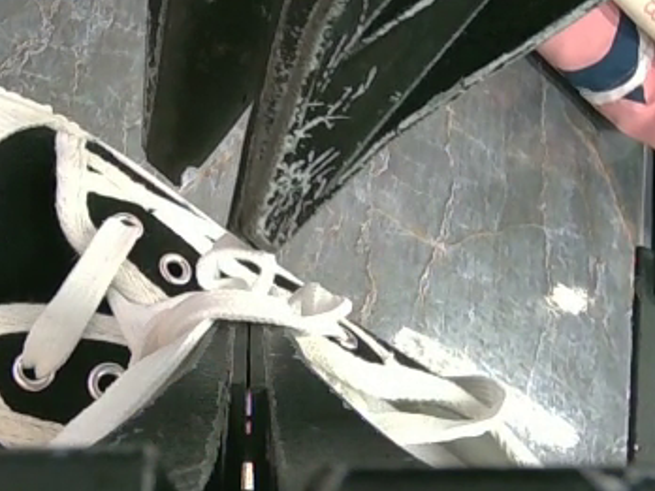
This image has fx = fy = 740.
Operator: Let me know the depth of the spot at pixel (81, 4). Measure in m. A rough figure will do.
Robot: 0.24
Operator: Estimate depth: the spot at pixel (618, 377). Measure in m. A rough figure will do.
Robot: 0.38
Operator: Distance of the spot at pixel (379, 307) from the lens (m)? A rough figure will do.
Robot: 0.29
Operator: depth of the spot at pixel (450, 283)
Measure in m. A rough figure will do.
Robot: 0.32
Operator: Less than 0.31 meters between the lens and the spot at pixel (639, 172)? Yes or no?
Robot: No.
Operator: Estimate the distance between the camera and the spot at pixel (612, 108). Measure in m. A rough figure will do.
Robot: 0.42
